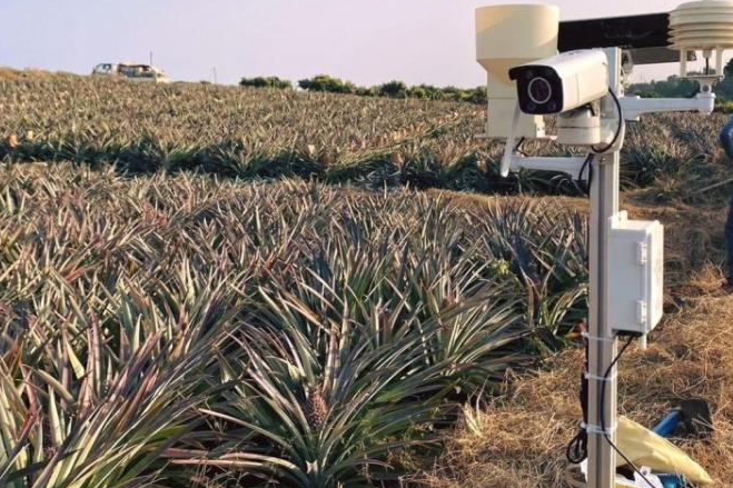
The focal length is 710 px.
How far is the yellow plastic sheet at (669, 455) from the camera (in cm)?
250.4
